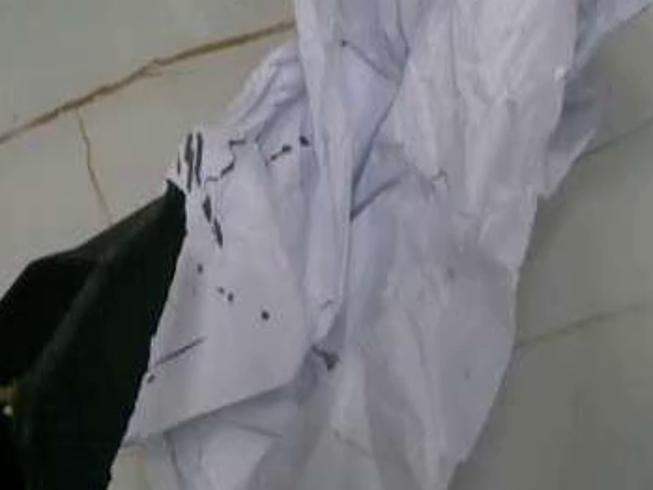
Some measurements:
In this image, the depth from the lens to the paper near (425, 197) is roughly 0.127 meters.
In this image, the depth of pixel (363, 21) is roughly 0.147 meters.
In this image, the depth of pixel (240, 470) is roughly 0.124 meters.
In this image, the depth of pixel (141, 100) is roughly 0.233 meters.
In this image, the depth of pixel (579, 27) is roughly 0.130 meters.
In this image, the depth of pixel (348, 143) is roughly 0.143 meters.
